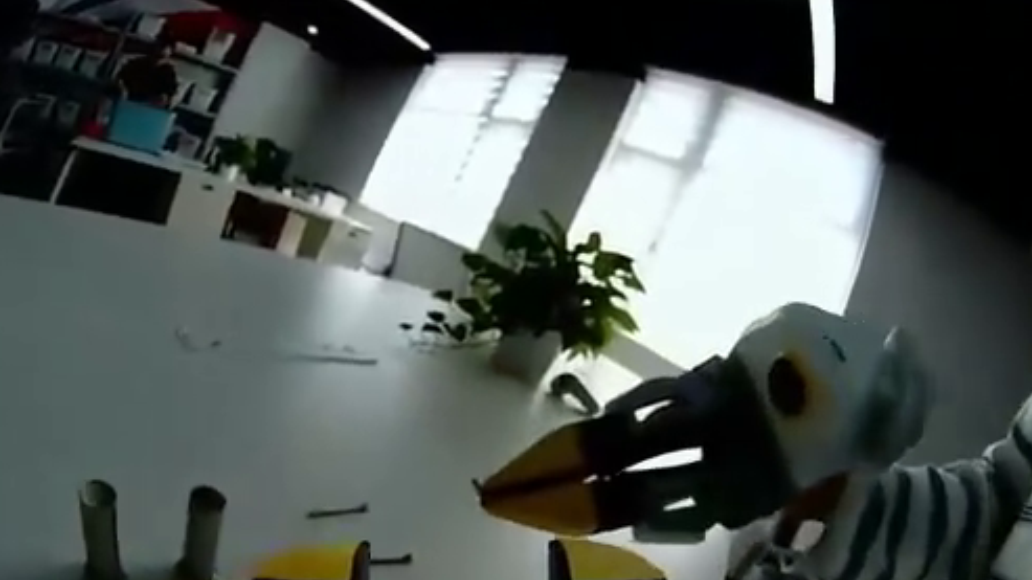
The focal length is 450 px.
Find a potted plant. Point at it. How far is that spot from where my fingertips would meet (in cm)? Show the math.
Where the fingertips would meet: at (464, 556), depth: about 11.6 cm
Potted plant: at (553, 296), depth: about 91.4 cm
Forward = object depth - fingertip depth = 91.4 - 11.6 = 79.8 cm
Right of the fingertips: about 20.9 cm
Down from the fingertips: about -16.8 cm
Distance = sqrt(forward^2 + right^2 + down^2) = sqrt(79.8^2 + 20.9^2 + (-16.8)^2) = 84.2 cm
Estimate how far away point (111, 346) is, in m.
0.350
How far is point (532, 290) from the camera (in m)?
0.915
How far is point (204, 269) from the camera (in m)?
0.692
